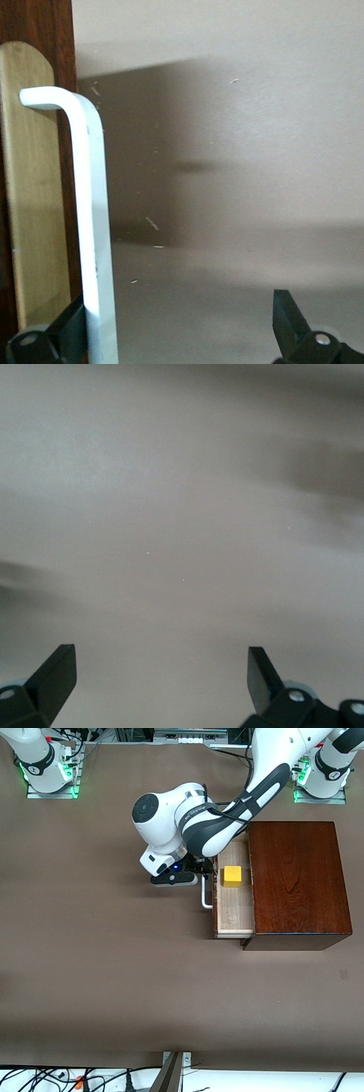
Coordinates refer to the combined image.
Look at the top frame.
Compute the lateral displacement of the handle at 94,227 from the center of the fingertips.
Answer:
Left 3.6 cm.
